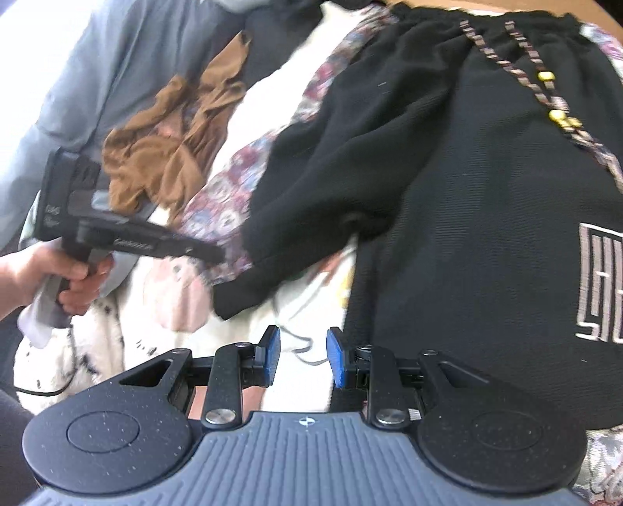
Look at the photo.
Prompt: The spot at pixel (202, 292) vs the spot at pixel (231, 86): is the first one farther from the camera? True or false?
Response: false

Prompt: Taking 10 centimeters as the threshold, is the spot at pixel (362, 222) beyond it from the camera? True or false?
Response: true

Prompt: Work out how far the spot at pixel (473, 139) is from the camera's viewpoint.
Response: 20.0 centimeters

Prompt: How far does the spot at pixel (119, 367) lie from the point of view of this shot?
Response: 36.7 centimeters

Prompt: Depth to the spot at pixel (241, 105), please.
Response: 45.5 centimeters

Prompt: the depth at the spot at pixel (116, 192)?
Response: 48.7 centimeters

